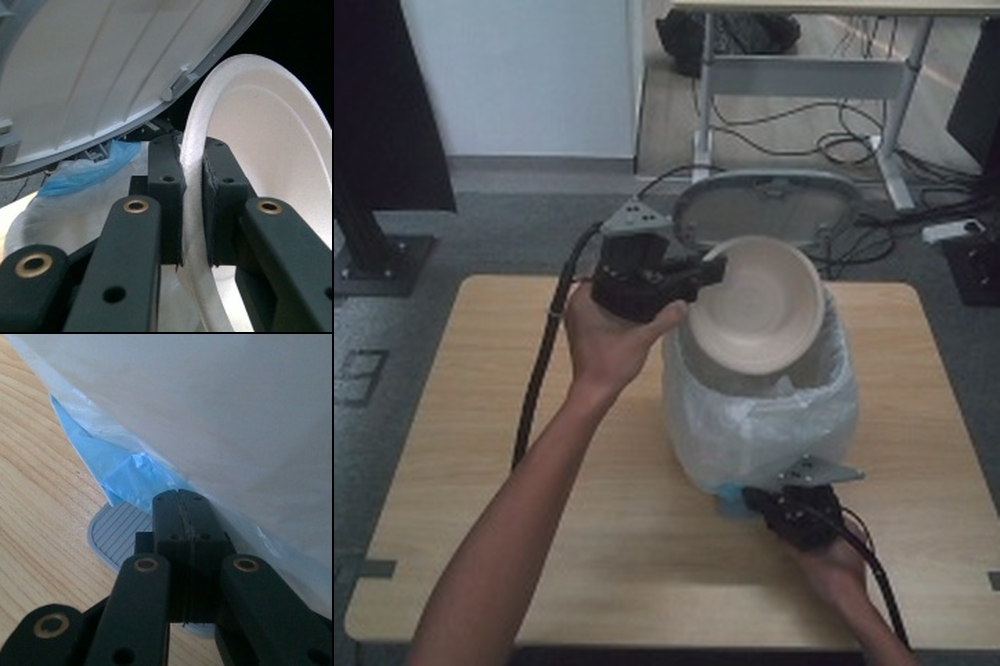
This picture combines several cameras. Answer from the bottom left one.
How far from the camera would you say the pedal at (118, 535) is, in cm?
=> The camera is 13.0cm from the pedal at (118, 535).
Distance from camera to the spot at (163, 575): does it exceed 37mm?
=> yes
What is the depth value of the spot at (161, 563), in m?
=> 0.073m or so.
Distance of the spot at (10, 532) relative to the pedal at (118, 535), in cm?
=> It comes to 5.3cm.
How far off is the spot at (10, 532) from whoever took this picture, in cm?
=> Roughly 13.7cm from the viewpoint.
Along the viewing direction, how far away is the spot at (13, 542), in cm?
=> 13.3cm from the camera.
